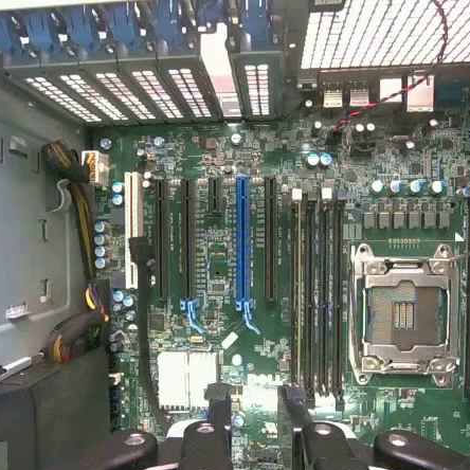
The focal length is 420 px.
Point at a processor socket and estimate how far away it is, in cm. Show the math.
Location: (402, 296)
Edges: (403, 257), (403, 373)
Size in the image = 373 - 257 = 116 px
True size ≈ 8.3 cm
Distance from the camera = focal length · true size / size in the image = 420 · 8.3 / 116 = 30.1 cm
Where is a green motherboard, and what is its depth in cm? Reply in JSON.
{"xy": [268, 206], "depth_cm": 30.2}
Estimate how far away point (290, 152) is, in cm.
30.5
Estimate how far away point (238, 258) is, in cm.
30.4
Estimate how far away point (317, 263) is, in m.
0.304
